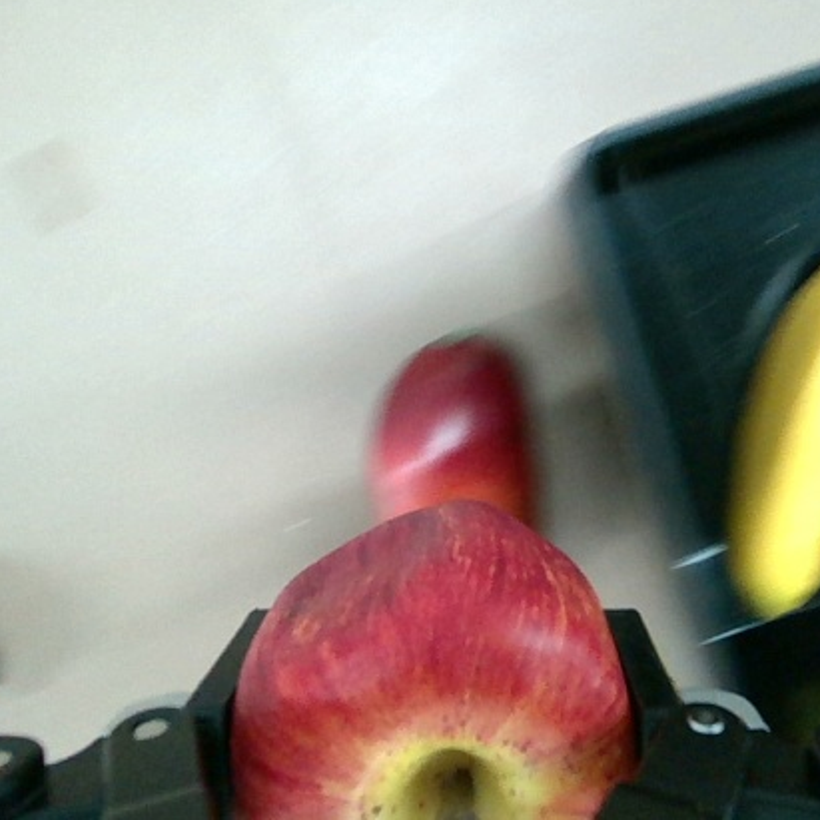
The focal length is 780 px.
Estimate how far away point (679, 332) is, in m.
0.331
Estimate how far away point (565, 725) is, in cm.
11.9
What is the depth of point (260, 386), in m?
0.323
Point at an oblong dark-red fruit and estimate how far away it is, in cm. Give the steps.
Position in the image: (451, 433)
Edge pixels: (376, 431), (529, 431)
Apparent size = 529 - 376 = 153 px
Actual size ≈ 5.8 cm
Depth = focal length * actual size / apparent size = 780 * 5.8 / 153 = 29.6 cm
